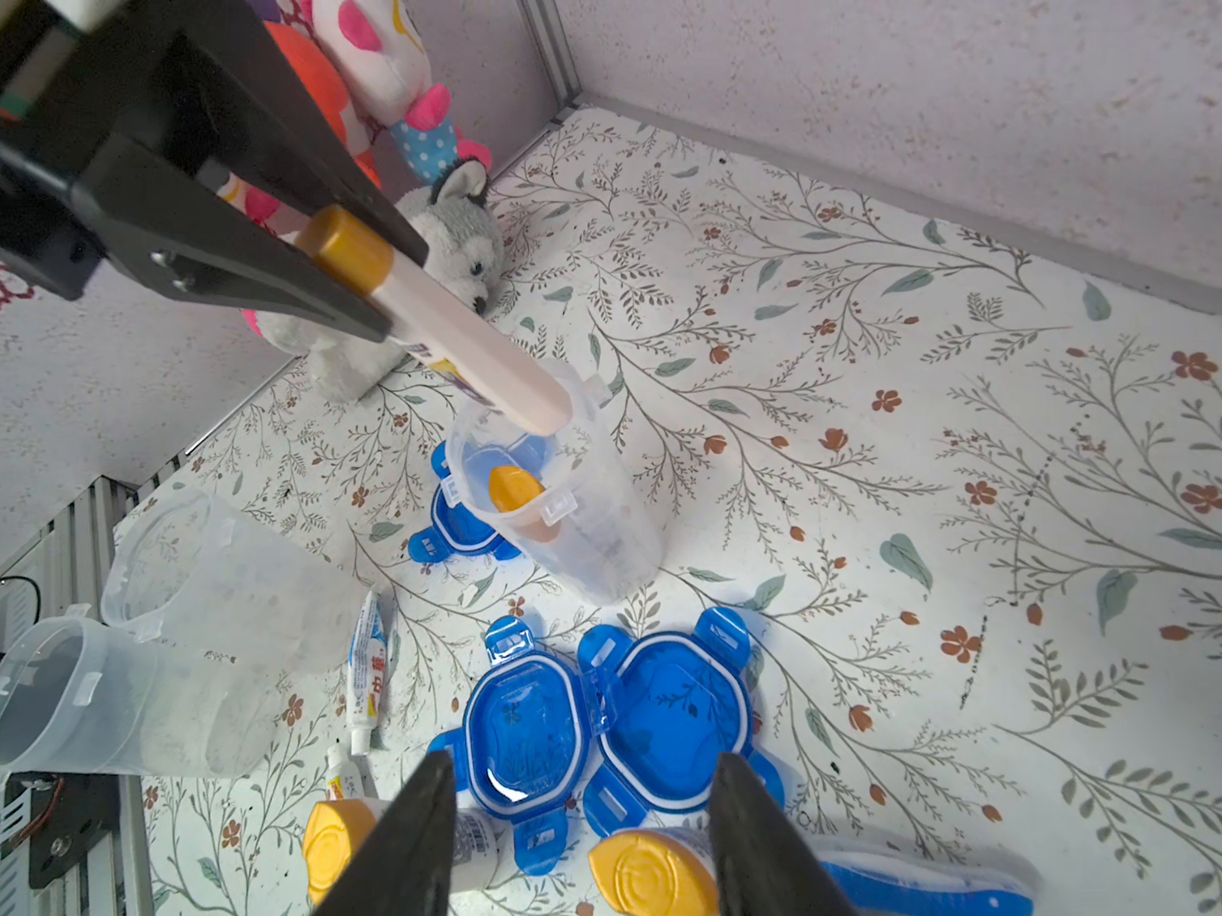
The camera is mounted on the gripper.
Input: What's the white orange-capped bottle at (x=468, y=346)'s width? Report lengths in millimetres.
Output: 22 mm
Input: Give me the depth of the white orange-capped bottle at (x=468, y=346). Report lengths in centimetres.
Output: 18.5 cm
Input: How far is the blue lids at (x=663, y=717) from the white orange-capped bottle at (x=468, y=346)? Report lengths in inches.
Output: 8.8 in
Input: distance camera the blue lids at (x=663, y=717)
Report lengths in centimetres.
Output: 30.6 cm
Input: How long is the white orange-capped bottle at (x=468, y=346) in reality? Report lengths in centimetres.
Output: 10.6 cm
